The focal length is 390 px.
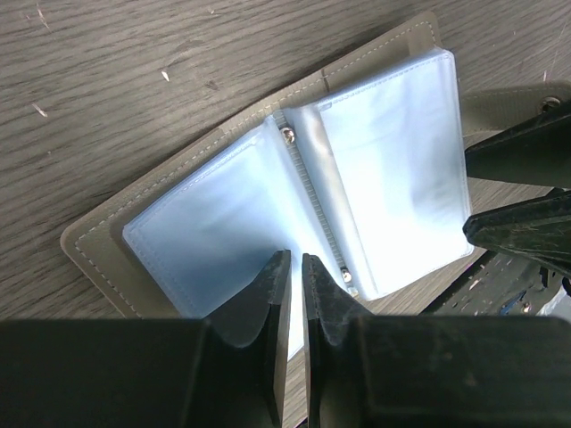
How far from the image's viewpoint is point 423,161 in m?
0.150

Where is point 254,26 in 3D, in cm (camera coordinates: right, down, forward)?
(-1.0, -6.3, 12.9)

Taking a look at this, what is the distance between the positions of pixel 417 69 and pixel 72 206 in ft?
0.395

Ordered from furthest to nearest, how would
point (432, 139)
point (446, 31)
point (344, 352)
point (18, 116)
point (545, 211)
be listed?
point (446, 31)
point (432, 139)
point (545, 211)
point (18, 116)
point (344, 352)

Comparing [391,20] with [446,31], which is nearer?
[391,20]

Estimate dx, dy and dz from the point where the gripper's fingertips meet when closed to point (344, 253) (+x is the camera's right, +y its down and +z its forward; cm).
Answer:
(2.2, -0.2, 1.5)

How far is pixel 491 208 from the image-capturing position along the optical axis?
0.250m

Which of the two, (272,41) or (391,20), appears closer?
(272,41)

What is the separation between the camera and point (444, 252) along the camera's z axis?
17.4 centimetres

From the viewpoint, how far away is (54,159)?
0.107 meters

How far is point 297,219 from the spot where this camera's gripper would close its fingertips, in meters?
0.017

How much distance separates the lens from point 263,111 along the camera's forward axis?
0.447ft

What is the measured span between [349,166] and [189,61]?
6.5cm

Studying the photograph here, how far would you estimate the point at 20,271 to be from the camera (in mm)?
109

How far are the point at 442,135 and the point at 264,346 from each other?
113mm

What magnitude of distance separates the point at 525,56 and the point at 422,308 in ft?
0.554

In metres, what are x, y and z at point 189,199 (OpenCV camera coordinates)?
(-0.031, -0.005, 0.125)

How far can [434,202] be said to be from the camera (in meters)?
0.160

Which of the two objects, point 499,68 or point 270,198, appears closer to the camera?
point 270,198

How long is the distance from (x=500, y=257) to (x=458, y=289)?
0.051m

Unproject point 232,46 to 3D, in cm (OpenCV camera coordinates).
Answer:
(-1.7, -5.5, 12.7)

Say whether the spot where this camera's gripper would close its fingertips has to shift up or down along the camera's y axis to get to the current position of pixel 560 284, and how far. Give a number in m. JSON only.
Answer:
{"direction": "down", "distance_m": 0.049}

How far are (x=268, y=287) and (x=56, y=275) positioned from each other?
0.063 meters

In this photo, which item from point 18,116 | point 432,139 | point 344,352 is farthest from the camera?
point 432,139

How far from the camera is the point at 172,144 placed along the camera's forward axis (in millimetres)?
124

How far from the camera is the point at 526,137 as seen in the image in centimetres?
14.6

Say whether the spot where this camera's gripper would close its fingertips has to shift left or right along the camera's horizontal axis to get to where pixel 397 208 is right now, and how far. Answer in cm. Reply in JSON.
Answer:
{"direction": "right", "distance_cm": 4.3}
